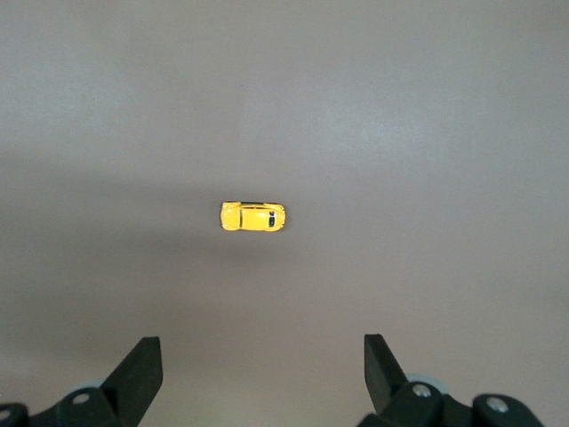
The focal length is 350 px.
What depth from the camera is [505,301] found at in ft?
1.92

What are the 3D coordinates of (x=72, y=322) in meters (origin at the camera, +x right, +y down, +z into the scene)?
(-0.401, 0.201, 0.638)

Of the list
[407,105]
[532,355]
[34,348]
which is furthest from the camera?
[34,348]

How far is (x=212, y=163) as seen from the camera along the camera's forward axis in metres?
0.58

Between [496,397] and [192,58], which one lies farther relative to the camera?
[192,58]

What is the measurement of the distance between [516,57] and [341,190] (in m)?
0.33

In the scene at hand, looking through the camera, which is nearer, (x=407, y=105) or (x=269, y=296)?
(x=407, y=105)

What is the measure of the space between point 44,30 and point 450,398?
728mm

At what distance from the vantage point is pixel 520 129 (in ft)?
1.77

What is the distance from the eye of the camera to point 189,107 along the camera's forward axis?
564 millimetres

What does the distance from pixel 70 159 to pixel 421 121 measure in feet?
1.95

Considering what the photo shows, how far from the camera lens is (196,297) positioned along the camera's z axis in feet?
2.02

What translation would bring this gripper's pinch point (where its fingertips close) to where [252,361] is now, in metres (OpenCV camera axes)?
(-0.053, 0.210, 0.467)

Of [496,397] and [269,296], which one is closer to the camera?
[496,397]

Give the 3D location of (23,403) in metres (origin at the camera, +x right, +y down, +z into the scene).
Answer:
(-0.516, 0.370, 0.671)

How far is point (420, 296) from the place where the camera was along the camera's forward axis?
593mm

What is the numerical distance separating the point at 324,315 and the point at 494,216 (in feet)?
1.08

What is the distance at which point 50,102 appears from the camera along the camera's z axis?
57.5 centimetres

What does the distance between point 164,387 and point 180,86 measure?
1.798 ft

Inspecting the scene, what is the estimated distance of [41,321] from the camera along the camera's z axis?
2.105 ft

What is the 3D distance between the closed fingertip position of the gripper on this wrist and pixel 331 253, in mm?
435

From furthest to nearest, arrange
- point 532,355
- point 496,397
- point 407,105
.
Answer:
point 532,355 → point 407,105 → point 496,397

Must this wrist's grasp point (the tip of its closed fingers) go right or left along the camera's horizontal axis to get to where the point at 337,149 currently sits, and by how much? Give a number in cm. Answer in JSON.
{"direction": "right", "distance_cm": 9.3}

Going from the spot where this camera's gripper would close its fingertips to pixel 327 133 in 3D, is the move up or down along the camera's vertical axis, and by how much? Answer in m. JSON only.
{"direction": "up", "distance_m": 0.191}

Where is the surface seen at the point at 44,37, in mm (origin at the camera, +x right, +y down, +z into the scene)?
(-397, -290, 559)

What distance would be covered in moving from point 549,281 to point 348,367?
1.229 ft

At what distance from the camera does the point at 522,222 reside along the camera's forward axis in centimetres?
56.2
